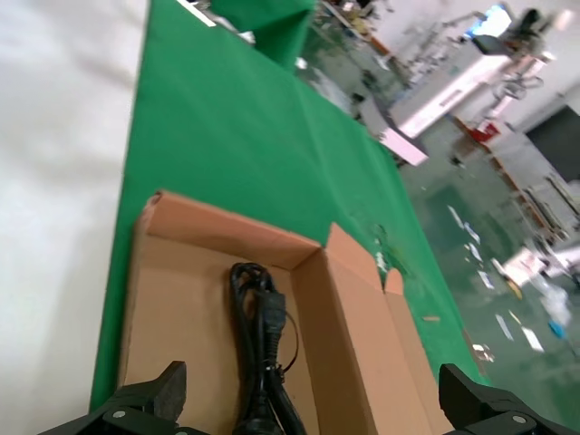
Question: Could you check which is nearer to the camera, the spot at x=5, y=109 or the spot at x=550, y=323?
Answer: I'd say the spot at x=5, y=109.

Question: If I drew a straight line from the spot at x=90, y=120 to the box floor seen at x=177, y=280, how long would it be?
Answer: Close to 16.9 cm.

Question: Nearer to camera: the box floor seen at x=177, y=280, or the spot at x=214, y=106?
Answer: The box floor seen at x=177, y=280 is nearer.

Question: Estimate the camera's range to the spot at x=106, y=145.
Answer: Somewhere near 31.7 cm.

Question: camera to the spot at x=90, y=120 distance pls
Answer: Roughly 32.0 cm.

